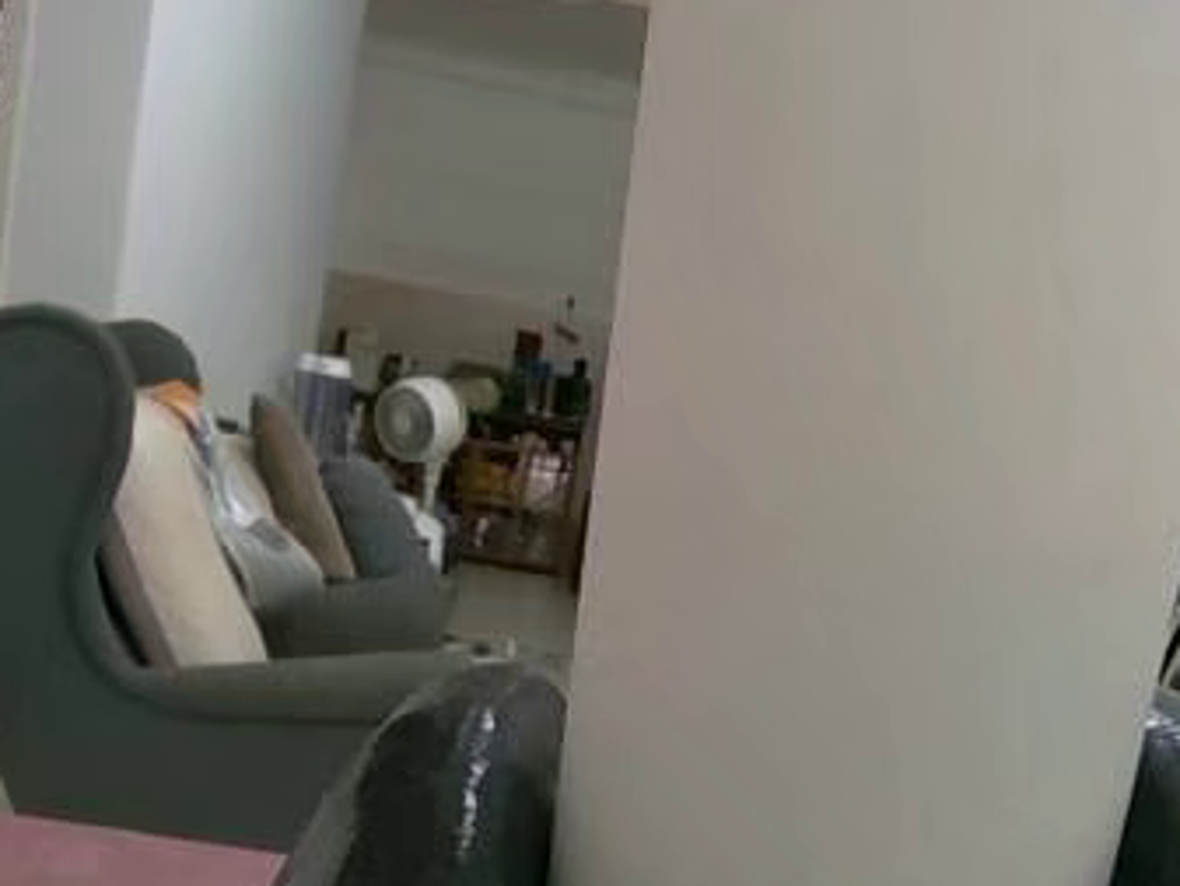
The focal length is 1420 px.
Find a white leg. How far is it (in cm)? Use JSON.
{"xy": [975, 33], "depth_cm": 6.1}
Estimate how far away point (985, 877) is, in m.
0.069
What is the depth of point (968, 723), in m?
0.066
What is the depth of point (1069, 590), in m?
0.066
